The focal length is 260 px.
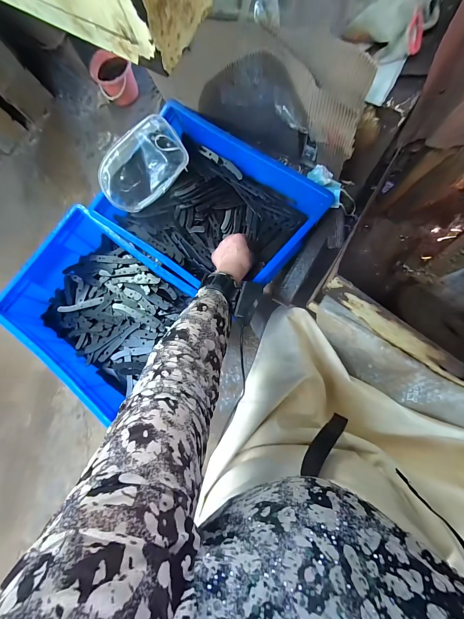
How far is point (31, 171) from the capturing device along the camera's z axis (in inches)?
65.41

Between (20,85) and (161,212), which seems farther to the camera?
(20,85)

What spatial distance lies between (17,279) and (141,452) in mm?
570

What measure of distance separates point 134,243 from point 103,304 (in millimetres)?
166

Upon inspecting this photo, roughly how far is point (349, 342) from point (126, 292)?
1.611ft

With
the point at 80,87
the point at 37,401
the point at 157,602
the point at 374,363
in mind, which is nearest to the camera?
the point at 157,602

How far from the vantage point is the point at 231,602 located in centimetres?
14.6

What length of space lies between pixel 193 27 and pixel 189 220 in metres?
0.365

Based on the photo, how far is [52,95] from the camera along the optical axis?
5.023ft

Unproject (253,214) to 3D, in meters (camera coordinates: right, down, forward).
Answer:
(0.049, -0.216, 0.591)

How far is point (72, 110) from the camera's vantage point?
63.42 inches

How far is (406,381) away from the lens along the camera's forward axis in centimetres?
46.5

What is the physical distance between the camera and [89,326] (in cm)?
57.9

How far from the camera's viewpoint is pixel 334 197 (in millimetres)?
501

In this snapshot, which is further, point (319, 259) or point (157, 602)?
point (319, 259)

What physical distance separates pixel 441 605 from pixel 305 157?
60.5cm

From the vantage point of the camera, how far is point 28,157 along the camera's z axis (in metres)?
1.616

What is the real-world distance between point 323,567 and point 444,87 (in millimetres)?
548

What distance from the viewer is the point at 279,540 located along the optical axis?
0.183 meters

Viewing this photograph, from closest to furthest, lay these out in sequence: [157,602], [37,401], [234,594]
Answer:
[157,602] → [234,594] → [37,401]

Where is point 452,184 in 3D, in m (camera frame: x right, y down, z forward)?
(0.342, -0.193, 0.402)

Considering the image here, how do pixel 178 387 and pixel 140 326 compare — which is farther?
pixel 140 326

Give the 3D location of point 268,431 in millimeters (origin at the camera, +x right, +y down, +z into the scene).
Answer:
(57, 194, 412)
